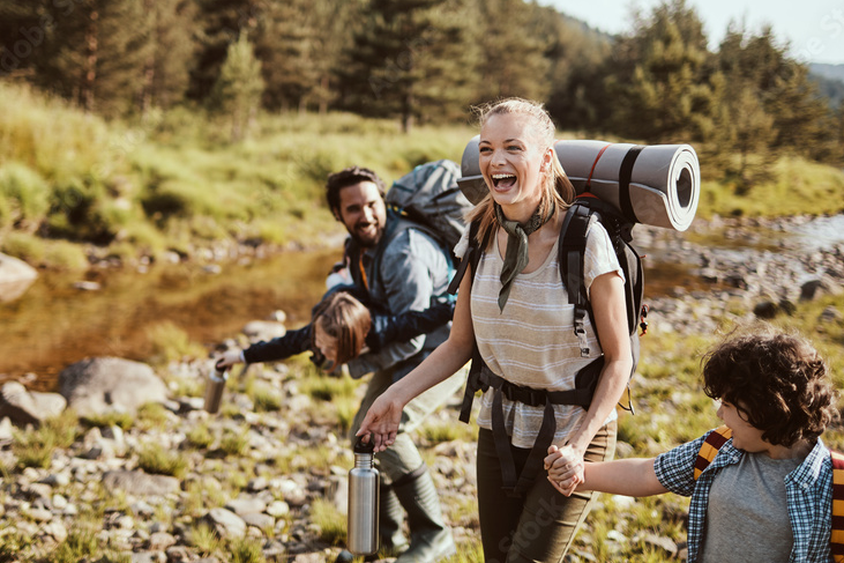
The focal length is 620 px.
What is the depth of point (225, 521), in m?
4.246
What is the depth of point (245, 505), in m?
4.543
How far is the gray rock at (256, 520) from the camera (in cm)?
435.5
